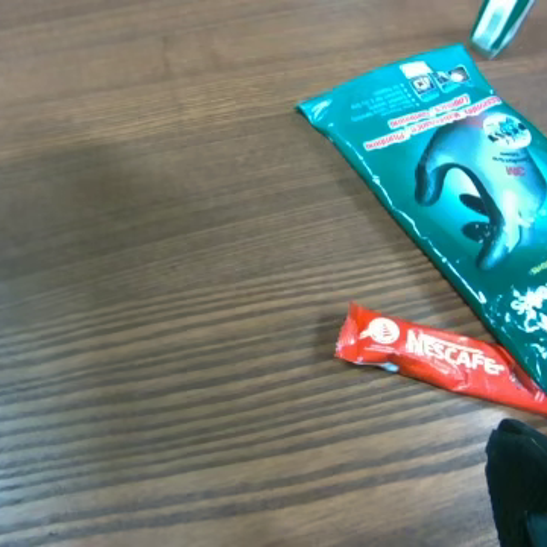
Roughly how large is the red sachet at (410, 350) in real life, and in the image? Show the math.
Actual size ≈ 10.0 cm
Endpoints: (341, 330), (536, 386)
Size in pixels = √((536 - 341)² + (386 - 330)²) = 203 px
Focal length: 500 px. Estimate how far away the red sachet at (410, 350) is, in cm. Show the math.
Depth = focal length × actual size / size in pixels = 500 × 10.0 / 203 = 24.6 cm
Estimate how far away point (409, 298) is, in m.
0.271
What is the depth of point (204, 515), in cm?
21.6
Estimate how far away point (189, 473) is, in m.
0.224
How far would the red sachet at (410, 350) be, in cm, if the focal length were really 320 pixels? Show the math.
Depth = focal length × actual size / size in pixels = 320 × 10.0 / 203 = 15.8 cm
